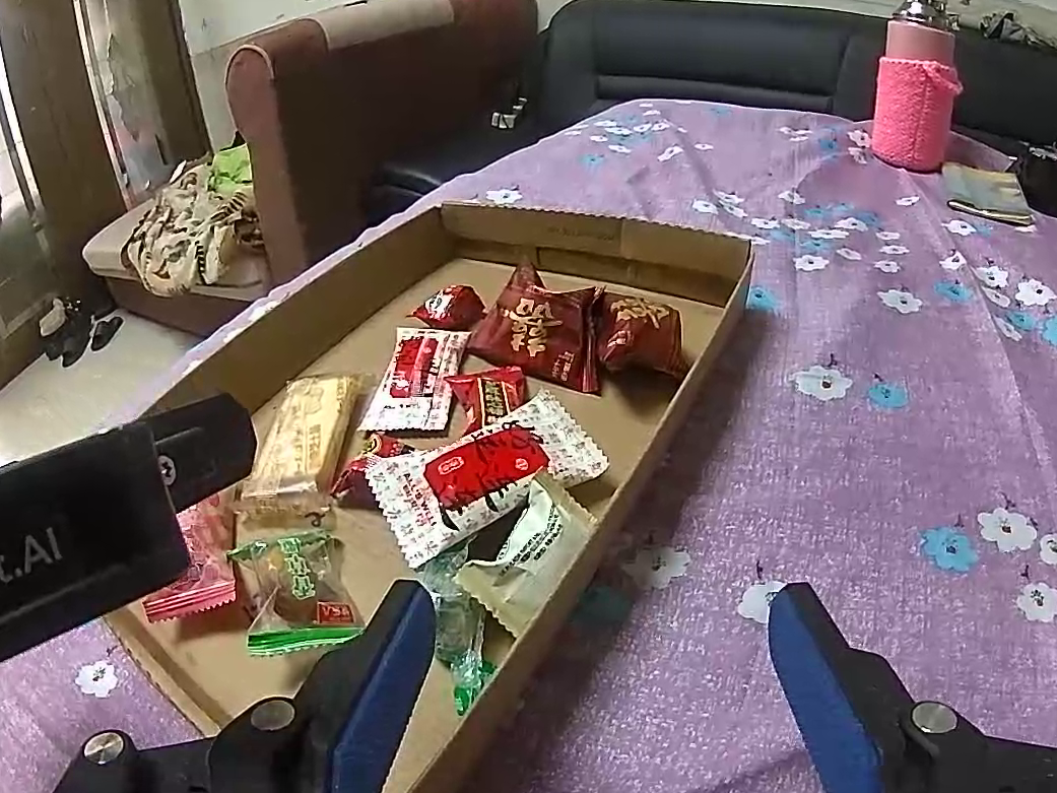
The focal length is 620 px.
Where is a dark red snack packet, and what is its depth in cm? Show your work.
Location: (640, 333)
Opposite edges: (596, 330), (682, 338)
Apparent span = sqrt((682 - 596)^2 + (338 - 330)^2) = 86 px
True span: about 3.7 cm
Distance from the camera = focal length * true span / apparent span = 620 * 3.7 / 86 = 26.7 cm
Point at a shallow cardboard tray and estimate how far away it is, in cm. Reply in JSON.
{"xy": [352, 310], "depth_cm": 32.7}
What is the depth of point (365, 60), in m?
1.16
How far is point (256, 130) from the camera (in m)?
1.08
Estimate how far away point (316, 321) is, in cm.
30.6
